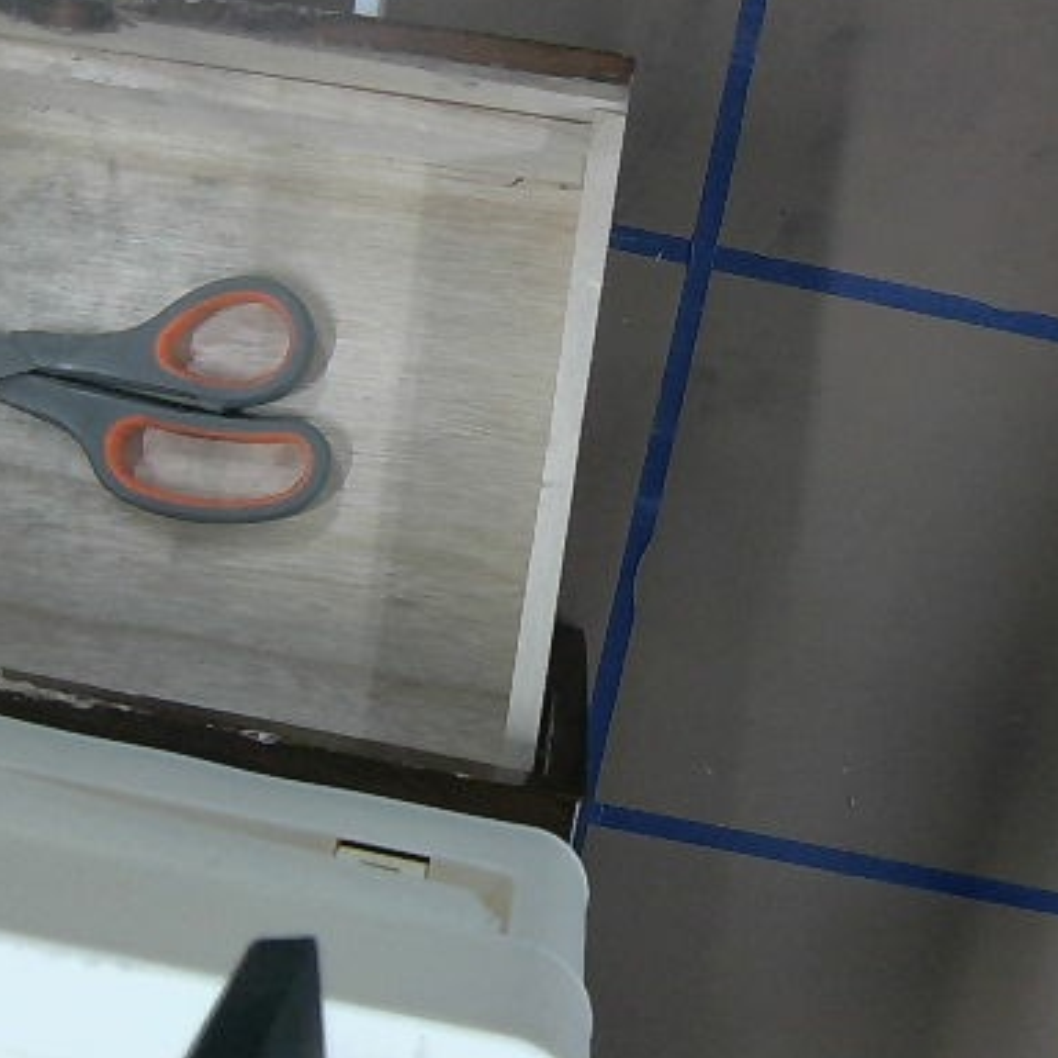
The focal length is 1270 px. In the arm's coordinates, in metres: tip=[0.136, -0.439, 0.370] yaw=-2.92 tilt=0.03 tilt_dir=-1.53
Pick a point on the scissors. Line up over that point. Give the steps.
Scissors: pixel (150, 398)
Spot straight below the gripper: (633, 573)
Gap right in the image ≈ -0.157 m
Gap up in the image ≈ 0.074 m
Image right, in the arm's axes = (cos(yaw), sin(yaw)) = (cos(-2.92), sin(-2.92)) = (-0.976, -0.220)
Image up, in the arm's axes = (-sin(yaw), cos(yaw)) = (0.220, -0.976)
Move = gap right × image right + gap up × image up = -0.157 × (-0.976, -0.220) + 0.074 × (0.220, -0.976) = (0.170, -0.038) m
Target = tip + move = (0.136, -0.439) + (0.170, -0.038) = (0.306, -0.477) m
Length of the move = √(0.170² + (-0.038)²) = 0.174 m
Already lined up (within 0.02 m)? 0.174 ≥ 0.02, so no
